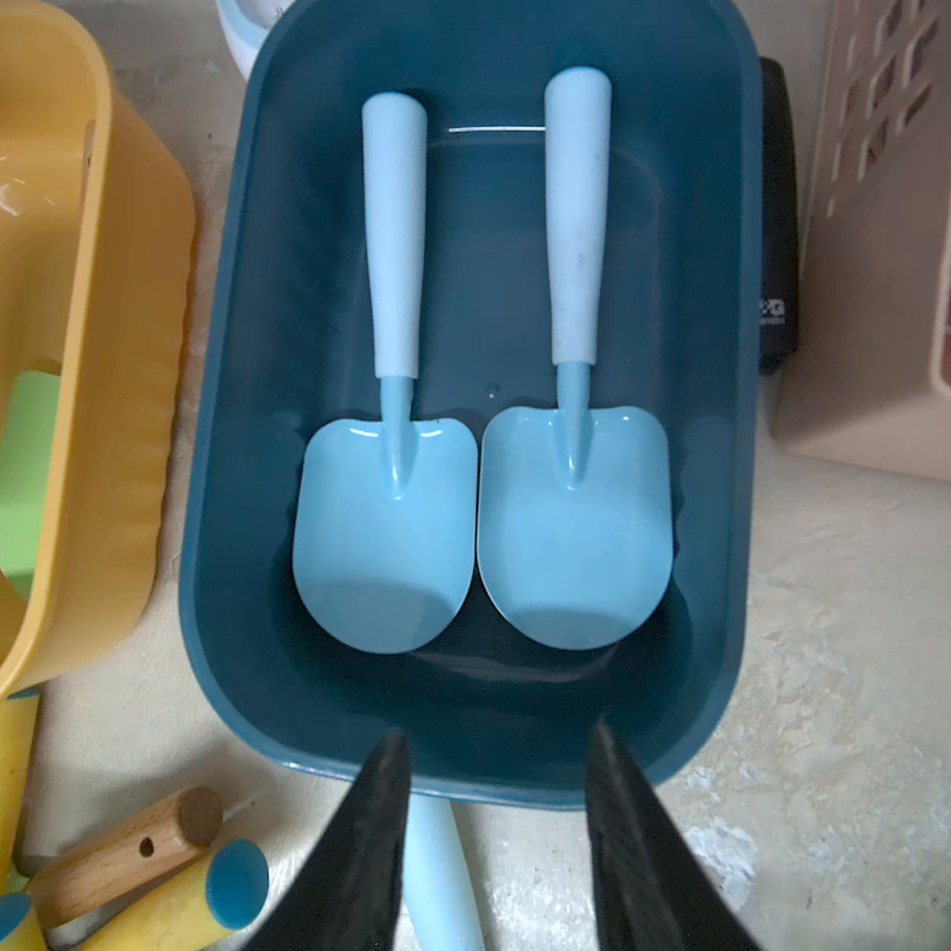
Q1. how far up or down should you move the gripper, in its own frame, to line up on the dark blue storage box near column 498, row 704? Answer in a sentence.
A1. The TCP, moving up or down in the gripper frame to center on the dark blue storage box near column 498, row 704, needs to go 7.1 cm down.

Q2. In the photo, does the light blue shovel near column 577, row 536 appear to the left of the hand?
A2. nope

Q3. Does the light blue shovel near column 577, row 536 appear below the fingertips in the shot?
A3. Nope.

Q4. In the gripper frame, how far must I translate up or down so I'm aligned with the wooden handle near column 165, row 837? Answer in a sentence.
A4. The up/down offset of the wooden handle near column 165, row 837 from the tool axis, in the tool frame, is 10.5 cm down.

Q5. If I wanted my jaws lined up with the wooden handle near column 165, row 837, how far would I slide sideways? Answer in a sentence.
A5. The left/right displacement of the wooden handle near column 165, row 837 relative to the tool tip is 11.9 cm to the left.

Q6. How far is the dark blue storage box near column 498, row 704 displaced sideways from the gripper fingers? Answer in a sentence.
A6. Centering the tool tip on the dark blue storage box near column 498, row 704 calls for a sideways translation of 0.1 cm to the left.

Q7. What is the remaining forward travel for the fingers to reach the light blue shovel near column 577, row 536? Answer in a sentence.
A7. The forward offset of the light blue shovel near column 577, row 536 from the gripper's fingertips along the gripper's pointing direction is 10.3 cm.

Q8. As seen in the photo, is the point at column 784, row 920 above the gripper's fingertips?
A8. Nope.

